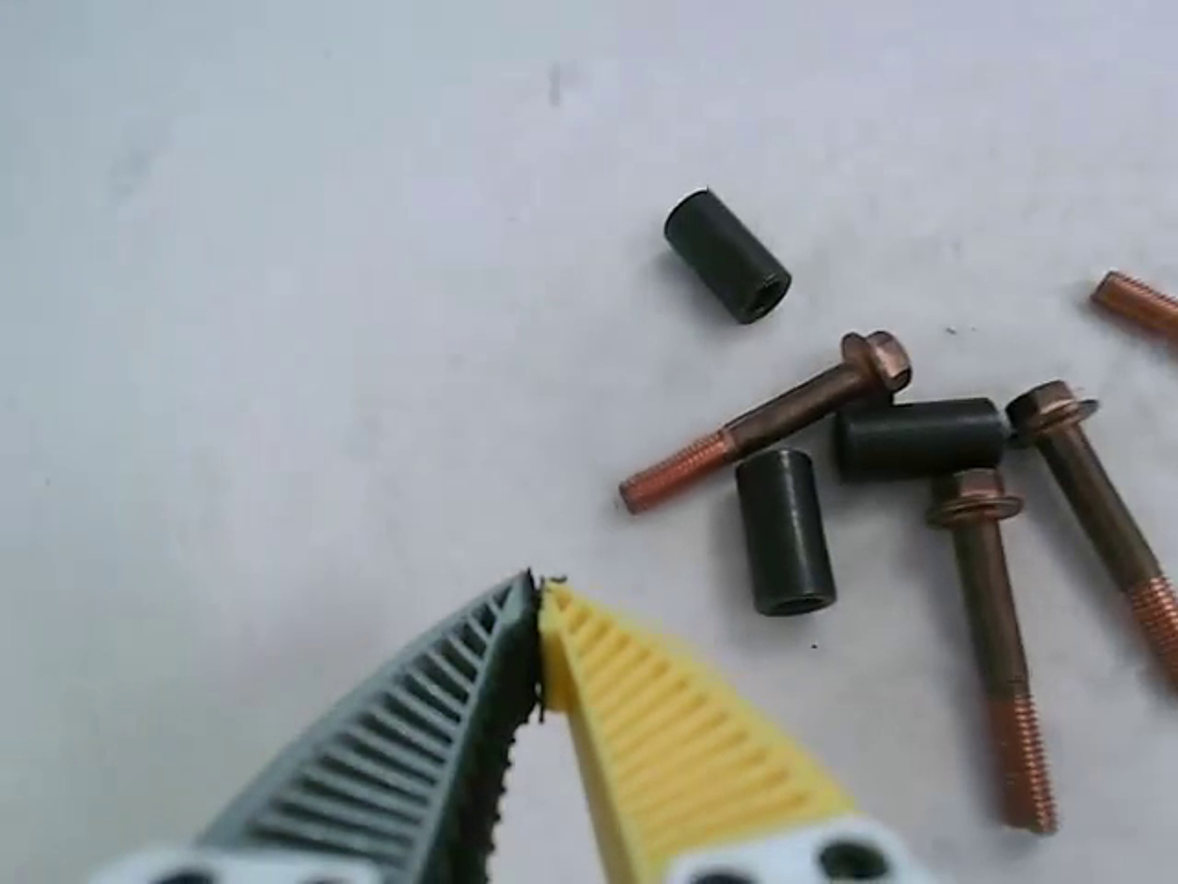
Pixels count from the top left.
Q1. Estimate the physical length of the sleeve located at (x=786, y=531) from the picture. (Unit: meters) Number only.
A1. 0.038

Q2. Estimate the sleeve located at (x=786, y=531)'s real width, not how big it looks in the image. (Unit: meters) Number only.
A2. 0.017

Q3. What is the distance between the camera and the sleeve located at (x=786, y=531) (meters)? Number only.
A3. 0.182

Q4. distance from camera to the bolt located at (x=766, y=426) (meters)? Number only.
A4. 0.200

